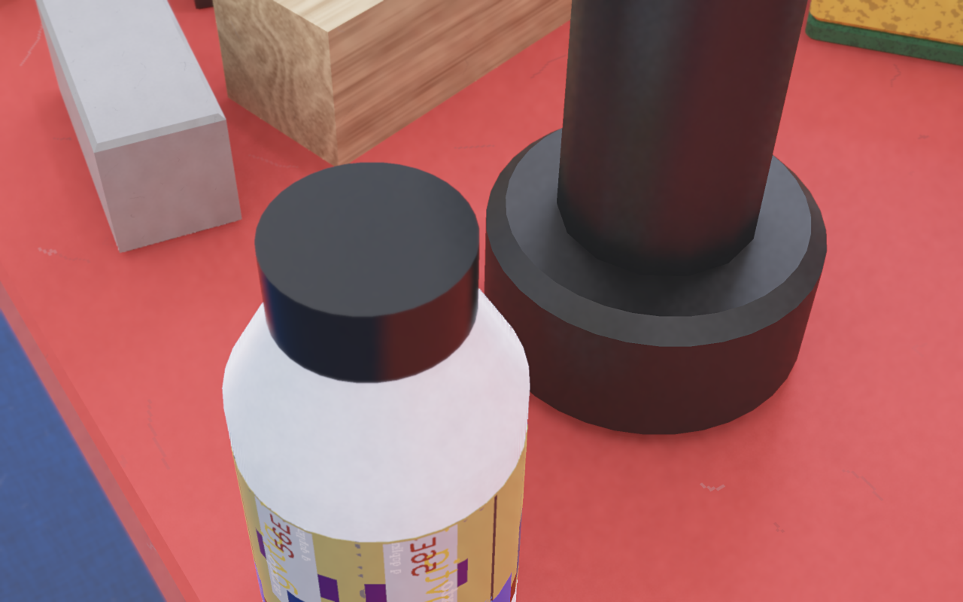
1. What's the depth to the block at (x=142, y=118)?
~28.9 cm
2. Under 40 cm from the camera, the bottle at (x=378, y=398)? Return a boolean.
True
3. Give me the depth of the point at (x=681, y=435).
~27.2 cm
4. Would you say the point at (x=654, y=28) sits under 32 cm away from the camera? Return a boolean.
True
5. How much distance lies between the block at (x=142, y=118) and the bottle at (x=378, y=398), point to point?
~14.1 cm
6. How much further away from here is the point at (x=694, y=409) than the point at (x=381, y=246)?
~8.9 cm
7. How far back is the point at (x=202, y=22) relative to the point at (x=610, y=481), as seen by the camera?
~10.9 cm
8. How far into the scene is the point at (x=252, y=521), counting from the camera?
~20.1 cm
